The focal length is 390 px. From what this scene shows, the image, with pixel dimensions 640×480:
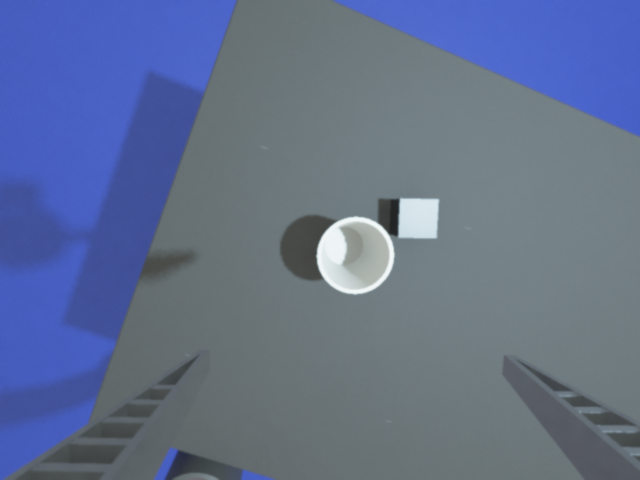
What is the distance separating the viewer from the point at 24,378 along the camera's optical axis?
1.306 metres

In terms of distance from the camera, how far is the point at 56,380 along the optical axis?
131.5 cm

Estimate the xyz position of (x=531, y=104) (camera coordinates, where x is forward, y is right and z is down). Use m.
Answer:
(0.437, 0.234, -0.150)

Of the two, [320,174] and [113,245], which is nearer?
[320,174]

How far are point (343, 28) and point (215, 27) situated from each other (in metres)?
1.001

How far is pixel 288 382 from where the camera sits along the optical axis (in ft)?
1.474

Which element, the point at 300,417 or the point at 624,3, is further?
the point at 624,3

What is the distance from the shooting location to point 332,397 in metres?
0.455

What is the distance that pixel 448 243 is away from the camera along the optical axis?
17.56 inches

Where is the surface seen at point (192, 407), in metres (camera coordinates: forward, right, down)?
(0.444, -0.144, 0.189)

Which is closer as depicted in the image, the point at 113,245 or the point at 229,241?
the point at 229,241

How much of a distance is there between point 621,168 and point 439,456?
0.397m

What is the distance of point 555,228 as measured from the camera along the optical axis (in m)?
0.453

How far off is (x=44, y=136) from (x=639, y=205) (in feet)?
4.876

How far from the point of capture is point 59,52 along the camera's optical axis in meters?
1.214

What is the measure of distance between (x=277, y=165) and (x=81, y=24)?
1195 millimetres

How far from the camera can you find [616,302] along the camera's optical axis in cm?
46.8
